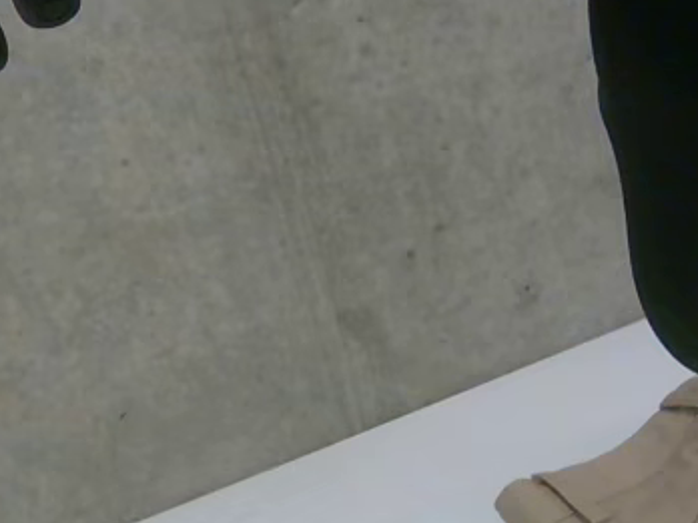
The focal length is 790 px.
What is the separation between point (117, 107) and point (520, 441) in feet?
1.506

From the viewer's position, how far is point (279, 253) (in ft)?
2.415

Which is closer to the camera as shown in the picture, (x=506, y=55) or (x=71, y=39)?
(x=71, y=39)

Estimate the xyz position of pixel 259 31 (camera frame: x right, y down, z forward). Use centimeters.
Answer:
(-8.1, -20.9, 70.6)

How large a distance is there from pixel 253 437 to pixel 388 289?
0.193 m

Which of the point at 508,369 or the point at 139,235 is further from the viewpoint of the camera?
the point at 508,369

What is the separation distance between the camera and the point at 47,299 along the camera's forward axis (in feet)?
2.198

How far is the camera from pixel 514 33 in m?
0.792

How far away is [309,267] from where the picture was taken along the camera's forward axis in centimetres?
74.8

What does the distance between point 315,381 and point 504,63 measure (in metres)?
0.365

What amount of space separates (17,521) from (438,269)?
18.07 inches

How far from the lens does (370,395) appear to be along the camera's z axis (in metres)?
0.783

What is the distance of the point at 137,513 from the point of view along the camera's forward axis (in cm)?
71.5

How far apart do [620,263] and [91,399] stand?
0.560 m

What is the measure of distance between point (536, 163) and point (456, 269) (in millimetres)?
137

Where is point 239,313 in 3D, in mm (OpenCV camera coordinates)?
(-102, 48, 730)

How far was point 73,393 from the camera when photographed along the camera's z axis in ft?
2.251

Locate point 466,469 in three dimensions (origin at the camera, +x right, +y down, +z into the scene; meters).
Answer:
(0.098, 0.177, 0.680)

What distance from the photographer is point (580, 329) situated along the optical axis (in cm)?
85.4

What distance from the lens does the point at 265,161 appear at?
72.2 cm
